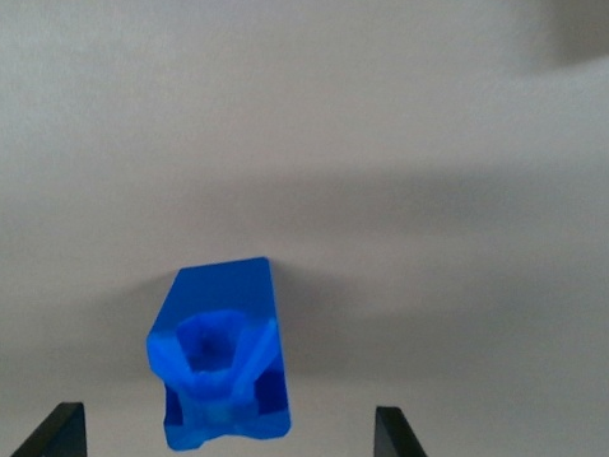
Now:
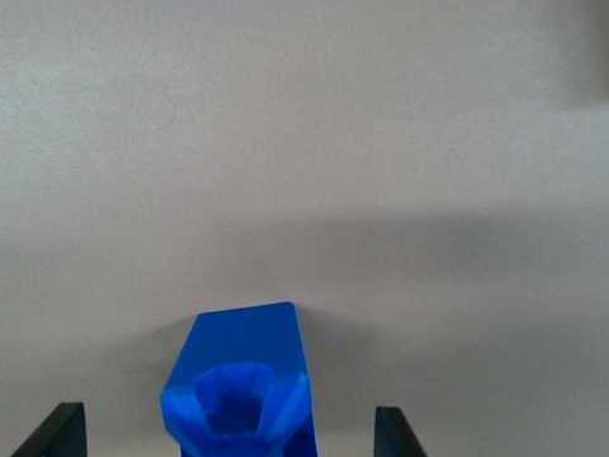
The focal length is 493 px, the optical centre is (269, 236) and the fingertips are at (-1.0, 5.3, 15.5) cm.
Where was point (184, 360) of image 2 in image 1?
[166, 309]
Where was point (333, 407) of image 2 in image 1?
[305, 352]
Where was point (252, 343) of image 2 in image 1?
[229, 293]
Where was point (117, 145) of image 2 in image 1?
[99, 110]
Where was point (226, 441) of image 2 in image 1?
[204, 377]
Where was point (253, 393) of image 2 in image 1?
[228, 336]
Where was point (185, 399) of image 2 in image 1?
[168, 342]
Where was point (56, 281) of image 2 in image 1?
[45, 240]
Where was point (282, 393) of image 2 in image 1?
[253, 336]
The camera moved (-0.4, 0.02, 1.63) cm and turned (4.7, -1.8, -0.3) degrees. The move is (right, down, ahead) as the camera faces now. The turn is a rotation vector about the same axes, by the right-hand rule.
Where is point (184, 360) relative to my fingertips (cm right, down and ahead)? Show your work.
Match in image 1: (166, 309)
Lens distortion: small
Without the rotation = (166, 309) rotated by (-4.7, 1.8, 0.3) degrees = (180, 350)
Shift in y = 350 - 360 = -10 px
Pixels from centre = 350 - 236 = 114 px
Depth = (focal length * move down - pixels from centre * move ahead) / shift = (493 * 0.02 - 114 * 1.63) / (-10) = (9.86 - 185.82) / (-10) = -175.96 / (-10) = 17.6 cm
Right of the camera = (x - centre x) * depth / focal length = (184 - 269) * 17.6 / 493 = -3.0 cm
Down from the camera = (y - centre y) * depth / focal length = (360 - 236) * 17.6 / 493 = 4.4 cm
Offset = (right, down, depth) - fingertips = (-3.0, 4.4, 17.6) - (-1.0, 5.3, 15.5) = (-2.0, -0.9, 2.1) cm
Between the fingers? no
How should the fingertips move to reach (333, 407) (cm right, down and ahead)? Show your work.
Match in image 1: (305, 352)
Lens distortion: small
Without the rotation = (305, 352) rotated by (-4.7, 1.8, 0.3) degrees = (321, 396)
Shift in x = 321 - 333 = -12 px
Pixels from centre = 321 - 269 = 52 px
Depth = (focal length * move right - pixels from centre * move ahead) / shift = (493 * (-0.4) - 52 * 1.63) / (-12) = (-197.2 - 84.76) / (-12) = -281.96 / (-12) = 23.5 cm
Right of the camera: about 3.0 cm
Down from the camera: about 8.3 cm
Offset = (right, down, depth) - fingertips = (3.0, 8.3, 23.5) - (-1.0, 5.3, 15.5) = (4.0, 3.0, 8.0) cm
Between the fingers? no
